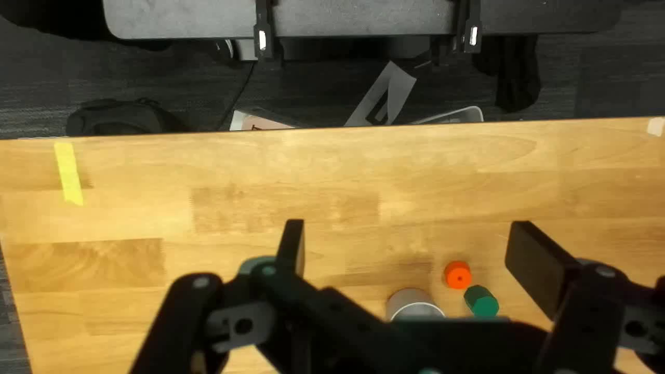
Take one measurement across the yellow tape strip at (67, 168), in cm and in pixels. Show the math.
Physical size ≈ 8.7 cm
Endpoints: (62, 142), (74, 204)
Apparent size = √((74 − 62)² + (204 − 142)²) = 63 px
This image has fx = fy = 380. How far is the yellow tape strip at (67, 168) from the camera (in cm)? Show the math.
Depth = focal length × physical size / apparent size = 380 × 8.7 / 63 = 52.5 cm
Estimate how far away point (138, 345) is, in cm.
58.7
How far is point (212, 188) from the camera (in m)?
0.539
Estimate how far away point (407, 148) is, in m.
0.538
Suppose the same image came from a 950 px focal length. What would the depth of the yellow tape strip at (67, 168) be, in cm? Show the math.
Depth = focal length × physical size / apparent size = 950 × 8.7 / 63 = 131.2 cm
